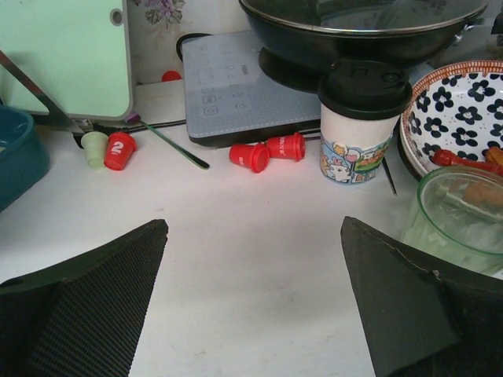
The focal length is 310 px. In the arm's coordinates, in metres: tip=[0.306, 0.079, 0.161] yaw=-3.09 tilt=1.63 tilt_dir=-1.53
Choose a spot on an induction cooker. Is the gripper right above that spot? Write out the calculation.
Induction cooker: at (244, 94)
Going straight down, the gripper lands at: (263, 334)
Offset right in the picture: about -0.016 m
Offset up in the picture: about 0.288 m
Picture right, in the arm's axes = (cos(yaw), sin(yaw)) = (cos(-3.09), sin(-3.09)) = (-0.999, -0.052)
Picture up, in the arm's axes = (-sin(yaw), cos(yaw)) = (0.052, -0.999)
Move = offset right * picture right + offset up * picture up = -0.016 * (-0.999, -0.052) + 0.288 * (0.052, -0.999) = (0.031, -0.287) m
Target = tip + move = (0.306, 0.079) + (0.031, -0.287) = (0.337, -0.208) m
Distance to move = sqrt(0.031^2 + (-0.287)^2) = 0.289 m
Lined up (within 0.02 m)? 0.289 >= 0.02, so no
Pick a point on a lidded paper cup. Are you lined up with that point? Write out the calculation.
Lidded paper cup: at (363, 126)
Going straight down, the gripper lands at: (263, 334)
Offset right in the picture: about 0.103 m
Offset up in the picture: about 0.153 m
Picture right, in the arm's axes = (cos(yaw), sin(yaw)) = (cos(-3.09), sin(-3.09)) = (-0.999, -0.052)
Picture up, in the arm's axes = (-sin(yaw), cos(yaw)) = (0.052, -0.999)
Move = offset right * picture right + offset up * picture up = 0.103 * (-0.999, -0.052) + 0.153 * (0.052, -0.999) = (-0.095, -0.158) m
Target = tip + move = (0.306, 0.079) + (-0.095, -0.158) = (0.211, -0.079) m
Distance to move = sqrt((-0.095)^2 + (-0.158)^2) = 0.184 m
Lined up (within 0.02 m)? 0.184 >= 0.02, so no
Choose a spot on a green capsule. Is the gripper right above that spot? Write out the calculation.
Green capsule: at (94, 148)
Going straight down, the gripper lands at: (263, 334)
Offset right in the picture: about -0.211 m
Offset up in the picture: about 0.222 m
Picture right, in the arm's axes = (cos(yaw), sin(yaw)) = (cos(-3.09), sin(-3.09)) = (-0.999, -0.052)
Picture up, in the arm's axes = (-sin(yaw), cos(yaw)) = (0.052, -0.999)
Move = offset right * picture right + offset up * picture up = -0.211 * (-0.999, -0.052) + 0.222 * (0.052, -0.999) = (0.222, -0.211) m
Target = tip + move = (0.306, 0.079) + (0.222, -0.211) = (0.528, -0.132) m
Distance to move = sqrt(0.222^2 + (-0.211)^2) = 0.306 m
Lined up (within 0.02 m)? 0.306 >= 0.02, so no
